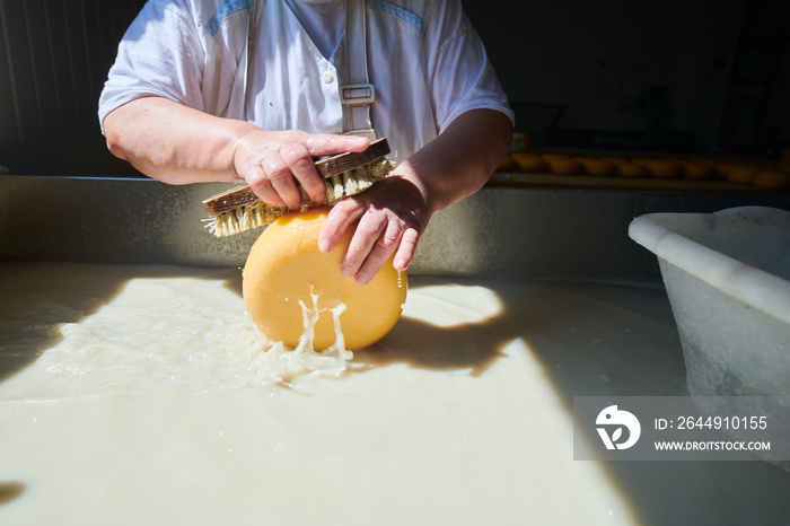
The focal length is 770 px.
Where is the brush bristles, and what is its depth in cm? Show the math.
Location: (270, 213)
Edges: (209, 229), (392, 168)
Size in pixels = sqrt((392 - 209)**2 + (229 - 168)**2) = 193 px
Real size ~ 21.3 cm
Distance from the camera = focal length * real size / size in pixels = 770 * 21.3 / 193 = 85.0 cm
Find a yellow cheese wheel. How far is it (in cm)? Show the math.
Location: (319, 278)
Edges: (247, 256), (396, 322)
Size in pixels = sqrt((396 - 247)**2 + (322 - 256)**2) = 163 px
Real size ~ 18.2 cm
Distance from the camera = focal length * real size / size in pixels = 770 * 18.2 / 163 = 86.0 cm
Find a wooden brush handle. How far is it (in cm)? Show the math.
Location: (321, 166)
Edges: (203, 207), (388, 146)
Size in pixels = sqrt((388 - 203)**2 + (207 - 146)**2) = 195 px
Real size ~ 20.8 cm
Distance from the camera = focal length * real size / size in pixels = 770 * 20.8 / 195 = 82.1 cm
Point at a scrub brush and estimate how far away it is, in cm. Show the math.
Location: (334, 176)
Edges: (208, 224), (388, 160)
Size in pixels = sqrt((388 - 208)**2 + (224 - 160)**2) = 191 px
Real size ~ 20.8 cm
Distance from the camera = focal length * real size / size in pixels = 770 * 20.8 / 191 = 83.9 cm
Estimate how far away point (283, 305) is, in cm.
85.9
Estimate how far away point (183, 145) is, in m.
0.92
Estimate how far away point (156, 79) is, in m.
1.00
